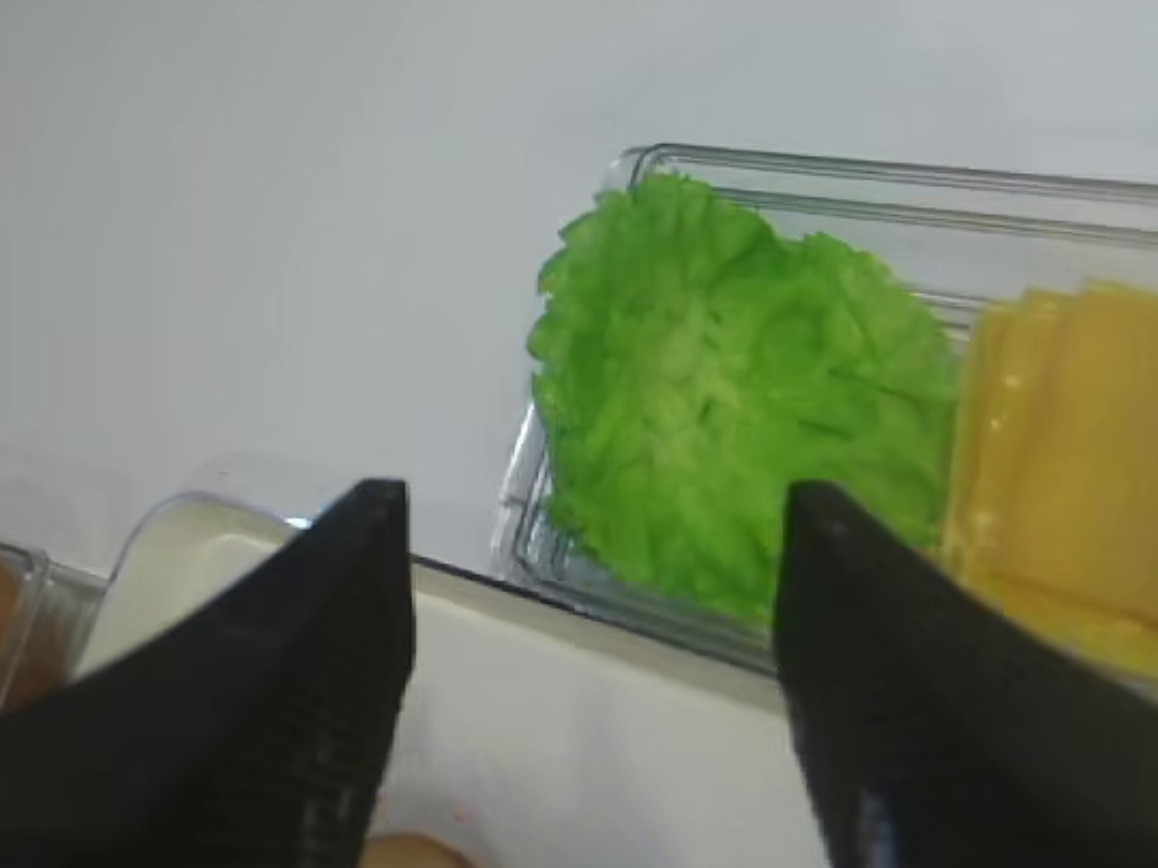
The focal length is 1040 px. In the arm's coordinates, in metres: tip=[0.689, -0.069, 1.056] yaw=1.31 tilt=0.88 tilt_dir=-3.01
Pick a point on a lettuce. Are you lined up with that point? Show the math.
Lettuce: at (728, 363)
Where the gripper would land if lowered vertically: (898, 703)
Error right in the image ≈ -0.031 m
Error up in the image ≈ 0.093 m
Image right, in the arm's axes = (cos(yaw), sin(yaw)) = (cos(1.31), sin(1.31)) = (0.258, 0.966)
Image up, in the arm's axes = (-sin(yaw), cos(yaw)) = (-0.966, 0.258)
Move = error right × image right + error up × image up = -0.031 × (0.258, 0.966) + 0.093 × (-0.966, 0.258) = (-0.098, -0.006) m
New position = tip + move = (0.689, -0.069) + (-0.098, -0.006) = (0.591, -0.075) m
Distance to move = √((-0.098)² + (-0.006)²) = 0.098 m
Lined up (within 0.02 m)? 0.098 ≥ 0.02, so no
